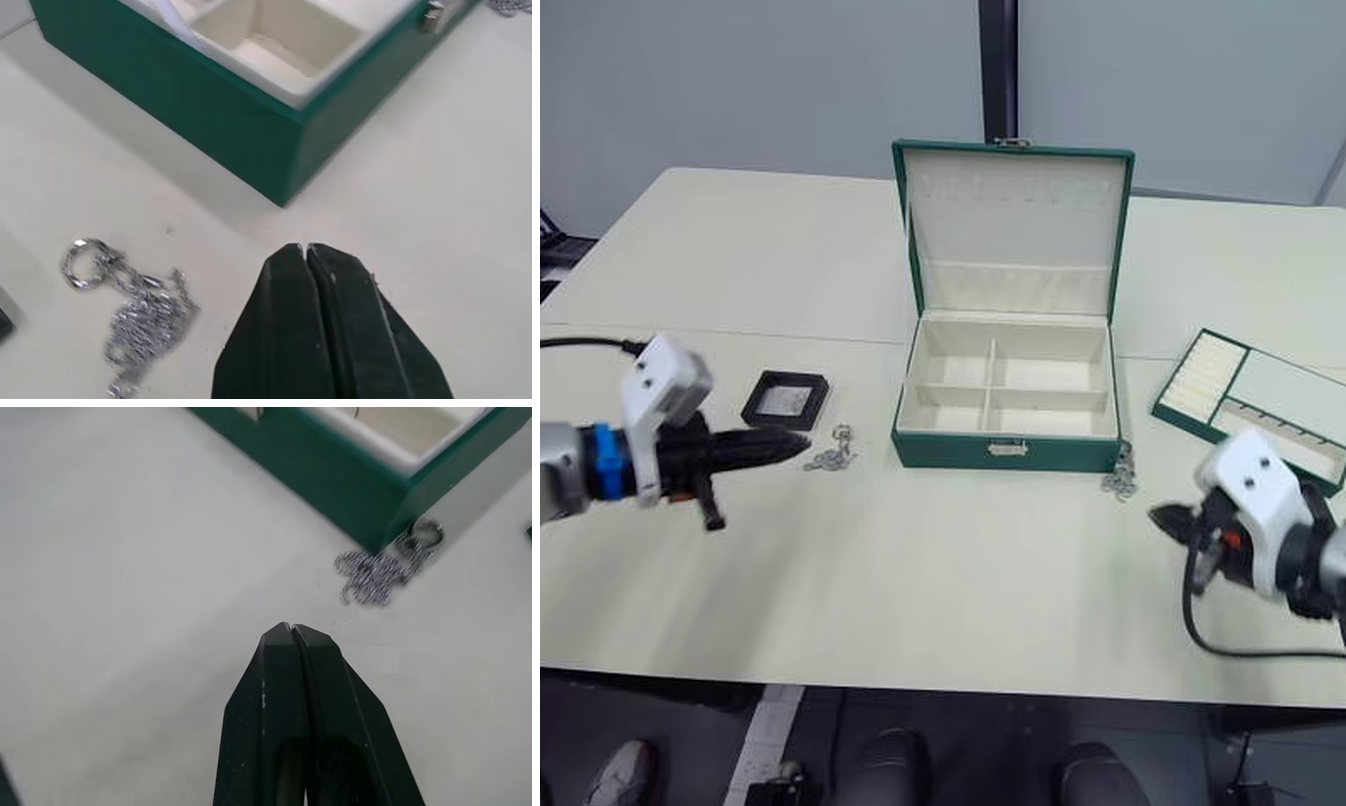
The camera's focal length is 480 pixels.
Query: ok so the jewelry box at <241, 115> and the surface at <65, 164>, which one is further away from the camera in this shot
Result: the surface at <65, 164>
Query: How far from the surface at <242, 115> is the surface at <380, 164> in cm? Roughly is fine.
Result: 8 cm
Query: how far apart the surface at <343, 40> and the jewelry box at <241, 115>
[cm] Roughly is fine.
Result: 8 cm
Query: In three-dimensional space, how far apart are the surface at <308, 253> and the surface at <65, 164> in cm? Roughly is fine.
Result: 16 cm
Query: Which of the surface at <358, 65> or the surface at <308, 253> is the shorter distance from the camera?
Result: the surface at <308, 253>
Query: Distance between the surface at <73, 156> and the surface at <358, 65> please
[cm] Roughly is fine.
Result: 13 cm
